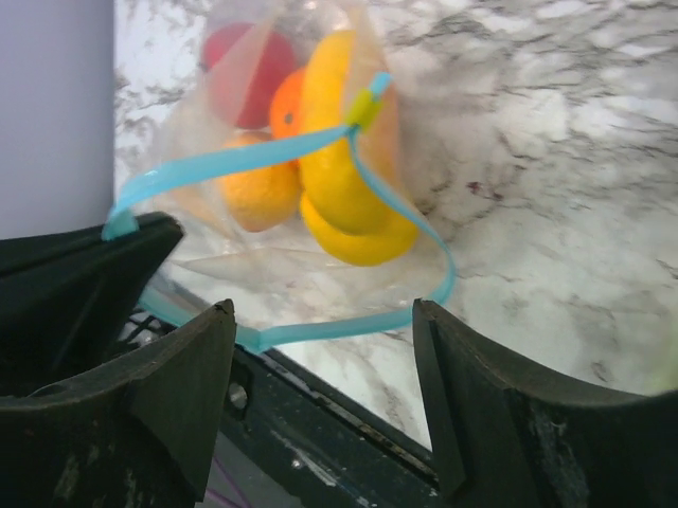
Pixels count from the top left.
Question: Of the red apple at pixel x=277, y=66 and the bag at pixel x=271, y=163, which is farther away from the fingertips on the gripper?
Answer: The red apple.

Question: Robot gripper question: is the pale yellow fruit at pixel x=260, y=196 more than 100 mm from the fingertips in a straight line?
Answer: Yes.

